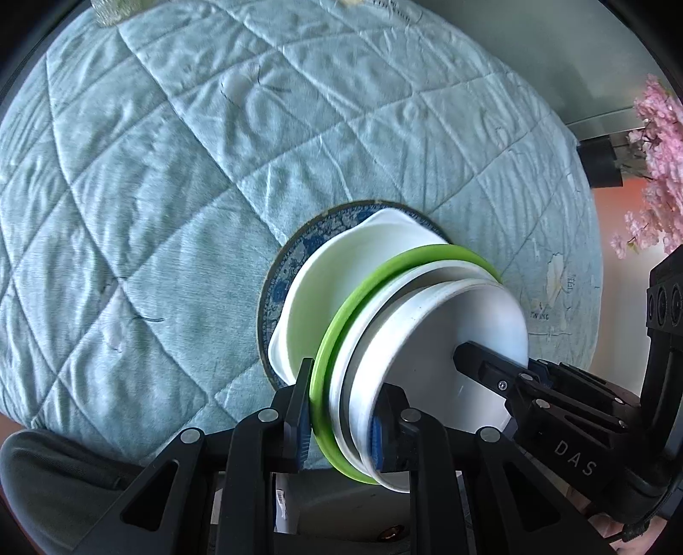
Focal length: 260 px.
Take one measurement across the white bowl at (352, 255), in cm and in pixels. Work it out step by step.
Physical size ≈ 12.1 cm
Opposite edges: (268, 350), (411, 218)
Size in the image = √((411 − 268)² + (350 − 218)²) = 195 px
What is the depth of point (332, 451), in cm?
9.8
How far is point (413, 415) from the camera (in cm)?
7.7
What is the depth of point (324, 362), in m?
0.096
